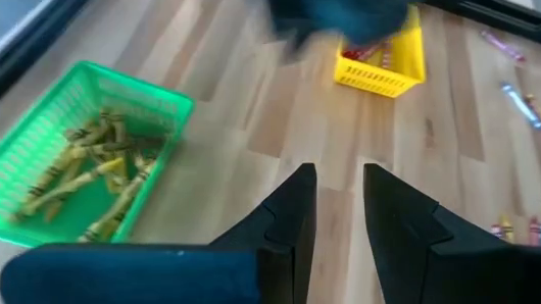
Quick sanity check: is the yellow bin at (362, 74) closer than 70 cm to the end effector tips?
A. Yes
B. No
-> A.
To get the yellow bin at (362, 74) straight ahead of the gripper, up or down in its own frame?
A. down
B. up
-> A.
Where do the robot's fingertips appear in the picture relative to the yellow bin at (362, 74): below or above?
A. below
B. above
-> A.
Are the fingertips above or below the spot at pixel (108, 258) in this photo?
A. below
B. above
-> B.
